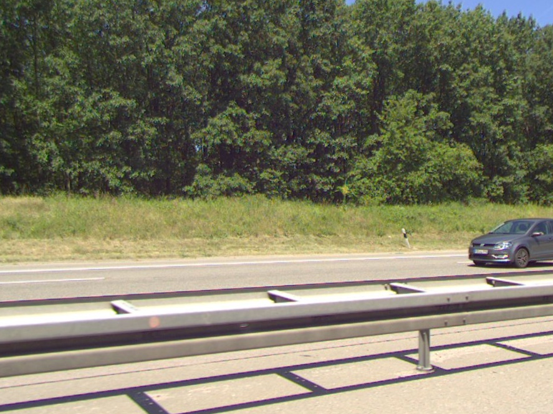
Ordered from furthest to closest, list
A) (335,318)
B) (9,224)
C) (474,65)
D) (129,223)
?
(474,65), (129,223), (9,224), (335,318)

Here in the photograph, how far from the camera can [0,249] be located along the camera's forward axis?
70.7 feet

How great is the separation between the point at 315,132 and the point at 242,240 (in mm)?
20394

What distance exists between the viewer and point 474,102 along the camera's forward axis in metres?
52.0

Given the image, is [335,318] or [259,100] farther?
[259,100]

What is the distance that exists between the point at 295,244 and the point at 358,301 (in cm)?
2237

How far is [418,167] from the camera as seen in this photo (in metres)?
45.2

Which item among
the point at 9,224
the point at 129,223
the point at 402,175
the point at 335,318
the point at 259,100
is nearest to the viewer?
the point at 335,318

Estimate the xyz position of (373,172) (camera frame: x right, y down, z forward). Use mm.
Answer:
(7337, -2490, 46505)

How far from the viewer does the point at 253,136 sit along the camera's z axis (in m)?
39.9

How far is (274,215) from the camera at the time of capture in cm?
2961

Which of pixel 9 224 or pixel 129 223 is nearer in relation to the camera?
pixel 9 224

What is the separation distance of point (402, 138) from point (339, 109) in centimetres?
510

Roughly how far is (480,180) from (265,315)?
169 feet

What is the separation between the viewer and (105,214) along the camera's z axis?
25584mm

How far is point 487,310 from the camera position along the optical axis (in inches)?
219

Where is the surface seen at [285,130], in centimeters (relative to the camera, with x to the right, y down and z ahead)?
(68, -594, 4933)

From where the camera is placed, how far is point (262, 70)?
128ft

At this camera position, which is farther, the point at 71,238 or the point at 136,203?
the point at 136,203

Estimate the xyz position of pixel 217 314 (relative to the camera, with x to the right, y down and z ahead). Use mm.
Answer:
(-388, 686, 4065)

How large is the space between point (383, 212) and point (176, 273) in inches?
819

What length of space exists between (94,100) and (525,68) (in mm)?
41252

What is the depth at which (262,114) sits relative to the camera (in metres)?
40.6
